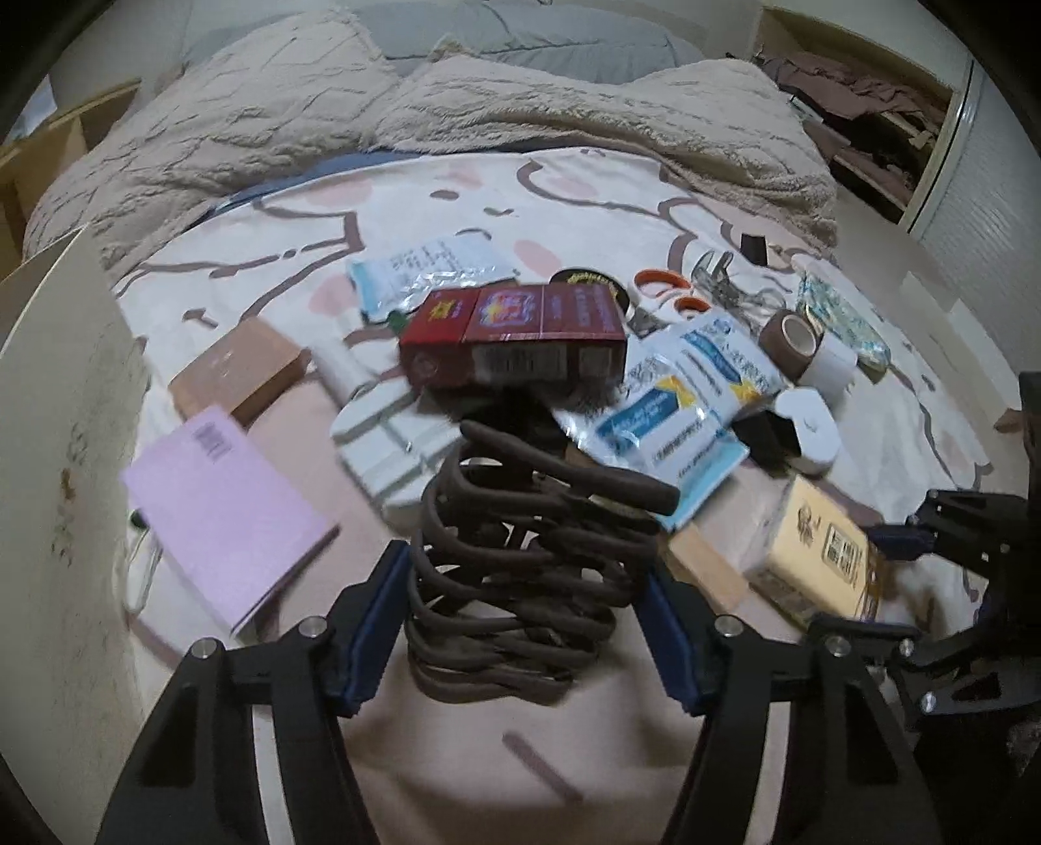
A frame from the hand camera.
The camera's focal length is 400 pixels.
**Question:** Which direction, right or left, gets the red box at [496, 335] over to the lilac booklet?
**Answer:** left

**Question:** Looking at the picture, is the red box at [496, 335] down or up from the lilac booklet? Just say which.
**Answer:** up

